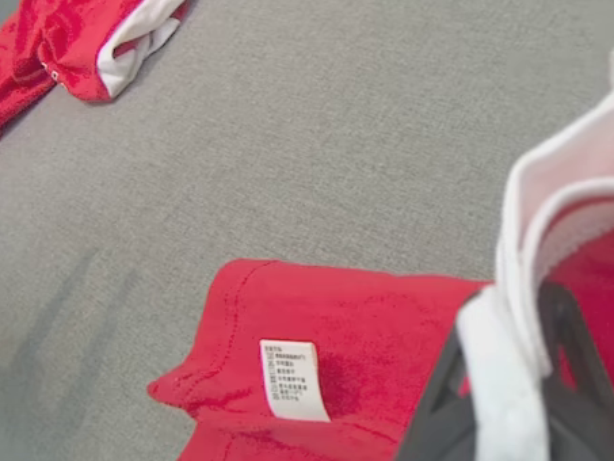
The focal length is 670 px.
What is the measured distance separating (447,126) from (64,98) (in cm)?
34.5

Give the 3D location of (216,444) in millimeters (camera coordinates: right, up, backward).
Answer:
(-36, -90, -301)

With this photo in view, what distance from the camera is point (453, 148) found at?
0.302 meters

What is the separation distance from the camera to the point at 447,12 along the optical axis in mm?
360

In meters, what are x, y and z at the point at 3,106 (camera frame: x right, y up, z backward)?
(-0.217, 0.092, -0.582)

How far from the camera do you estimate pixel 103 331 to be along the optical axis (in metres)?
0.390

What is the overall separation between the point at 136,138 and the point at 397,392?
285mm

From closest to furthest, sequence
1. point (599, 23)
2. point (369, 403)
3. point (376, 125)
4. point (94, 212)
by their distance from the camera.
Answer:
point (369, 403) < point (599, 23) < point (376, 125) < point (94, 212)

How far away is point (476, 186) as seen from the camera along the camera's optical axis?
283 millimetres

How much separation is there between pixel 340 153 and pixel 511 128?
91mm

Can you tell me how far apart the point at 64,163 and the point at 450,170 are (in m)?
0.299

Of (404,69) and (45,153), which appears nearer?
(404,69)

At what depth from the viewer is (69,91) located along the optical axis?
20.63 inches

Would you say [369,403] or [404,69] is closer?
[369,403]

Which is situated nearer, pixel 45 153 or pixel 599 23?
pixel 599 23

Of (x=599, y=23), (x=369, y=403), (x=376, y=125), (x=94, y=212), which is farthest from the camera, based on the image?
(x=94, y=212)

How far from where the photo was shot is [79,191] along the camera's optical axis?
47.1cm

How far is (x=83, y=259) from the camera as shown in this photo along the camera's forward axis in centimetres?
43.2

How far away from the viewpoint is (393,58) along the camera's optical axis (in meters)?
0.362

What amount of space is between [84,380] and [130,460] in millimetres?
62

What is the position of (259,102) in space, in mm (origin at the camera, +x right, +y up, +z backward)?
(-24, 73, -407)

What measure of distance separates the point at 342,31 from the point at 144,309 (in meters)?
0.186

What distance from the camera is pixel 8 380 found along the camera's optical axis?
1.402ft
